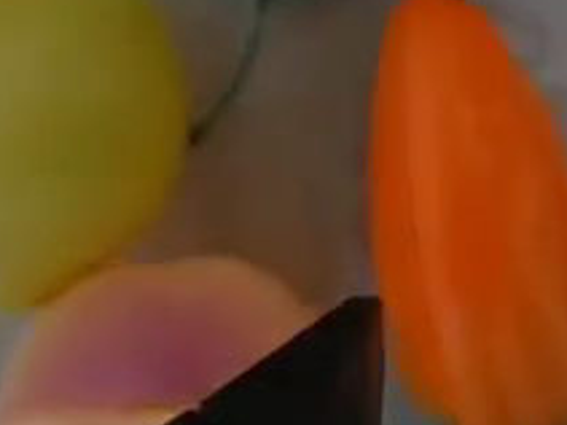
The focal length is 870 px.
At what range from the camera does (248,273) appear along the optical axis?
138 mm

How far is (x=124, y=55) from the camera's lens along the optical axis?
12.7cm

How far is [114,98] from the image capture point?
0.415ft

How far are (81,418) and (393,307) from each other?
44 millimetres

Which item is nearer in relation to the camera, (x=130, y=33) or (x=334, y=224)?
(x=130, y=33)

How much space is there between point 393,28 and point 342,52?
0.027 metres

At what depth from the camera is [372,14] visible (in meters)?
0.147

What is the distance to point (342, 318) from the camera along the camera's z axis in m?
0.098

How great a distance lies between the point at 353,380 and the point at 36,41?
6.3 cm

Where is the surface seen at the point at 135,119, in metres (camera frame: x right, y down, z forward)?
(-0.020, -0.013, 0.129)

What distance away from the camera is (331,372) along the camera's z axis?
0.084 m

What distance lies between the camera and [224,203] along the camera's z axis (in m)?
0.157

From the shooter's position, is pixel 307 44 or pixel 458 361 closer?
pixel 458 361

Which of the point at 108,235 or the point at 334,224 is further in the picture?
the point at 334,224

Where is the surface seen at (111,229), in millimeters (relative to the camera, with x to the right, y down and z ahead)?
(-24, 2, 134)

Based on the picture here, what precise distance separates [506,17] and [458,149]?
4.2 cm

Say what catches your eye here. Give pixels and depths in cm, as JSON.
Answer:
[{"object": "orange carrot", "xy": [482, 203], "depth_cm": 11.4}, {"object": "peach-orange fruit", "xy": [130, 364], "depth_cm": 12.7}, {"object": "yellow lemon", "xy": [22, 95], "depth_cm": 12.0}]

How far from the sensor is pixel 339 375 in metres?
0.084
